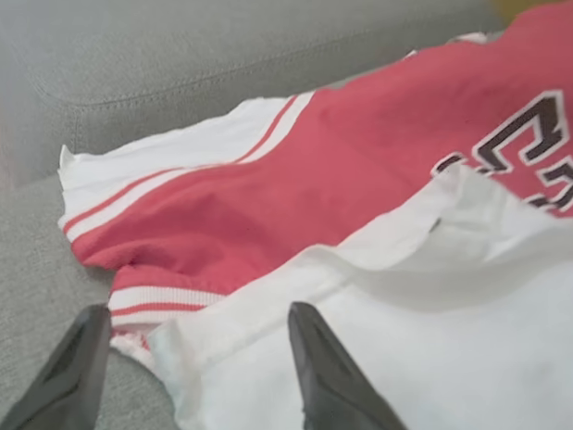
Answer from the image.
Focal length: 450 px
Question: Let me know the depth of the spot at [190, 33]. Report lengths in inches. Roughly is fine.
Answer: 17

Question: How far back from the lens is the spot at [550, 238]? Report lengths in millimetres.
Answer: 151

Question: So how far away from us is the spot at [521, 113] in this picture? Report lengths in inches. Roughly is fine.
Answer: 8

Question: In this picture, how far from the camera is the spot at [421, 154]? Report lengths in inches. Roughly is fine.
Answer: 8

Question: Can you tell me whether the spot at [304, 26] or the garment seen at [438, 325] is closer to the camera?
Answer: garment seen at [438, 325]

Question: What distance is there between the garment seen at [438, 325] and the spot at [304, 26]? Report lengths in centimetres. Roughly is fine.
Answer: 40

